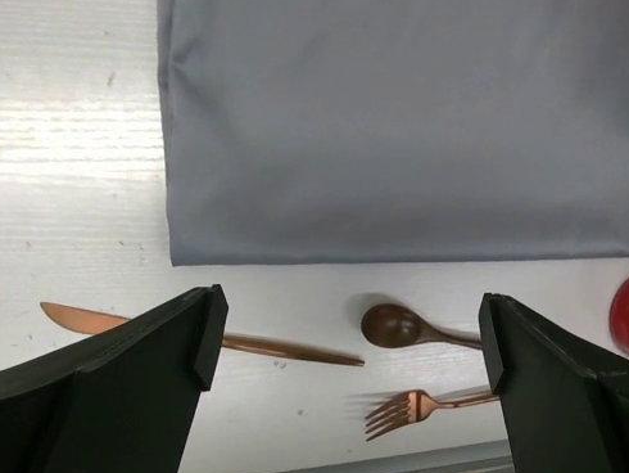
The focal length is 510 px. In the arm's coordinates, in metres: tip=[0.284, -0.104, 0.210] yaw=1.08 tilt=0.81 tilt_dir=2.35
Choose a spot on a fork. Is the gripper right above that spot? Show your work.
Fork: at (408, 408)
Spot straight below the gripper: (275, 237)
Offset right in the image ≈ 0.100 m
Offset up in the image ≈ -0.135 m
Image right, in the arm's axes = (cos(yaw), sin(yaw)) = (cos(1.08), sin(1.08)) = (0.471, 0.882)
Image up, in the arm's axes = (-sin(yaw), cos(yaw)) = (-0.882, 0.471)
Move = offset right × image right + offset up × image up = 0.100 × (0.471, 0.882) + (-0.135) × (-0.882, 0.471) = (0.166, 0.025) m
New position = tip + move = (0.284, -0.104) + (0.166, 0.025) = (0.450, -0.079) m
Distance to move = √(0.166² + 0.025²) = 0.168 m
Lined up (within 0.02 m)? 0.168 ≥ 0.02, so no
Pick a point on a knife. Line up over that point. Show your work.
Knife: at (77, 319)
Spot straight below the gripper: (275, 237)
Offset right in the image ≈ -0.123 m
Offset up in the image ≈ -0.049 m
Image right, in the arm's axes = (cos(yaw), sin(yaw)) = (cos(1.08), sin(1.08)) = (0.471, 0.882)
Image up, in the arm's axes = (-sin(yaw), cos(yaw)) = (-0.882, 0.471)
Move = offset right × image right + offset up × image up = -0.123 × (0.471, 0.882) + (-0.049) × (-0.882, 0.471) = (-0.015, -0.132) m
New position = tip + move = (0.284, -0.104) + (-0.015, -0.132) = (0.269, -0.236) m
Distance to move = √((-0.015)² + (-0.132)²) = 0.133 m
Lined up already (within 0.02 m)? 0.133 ≥ 0.02, so no
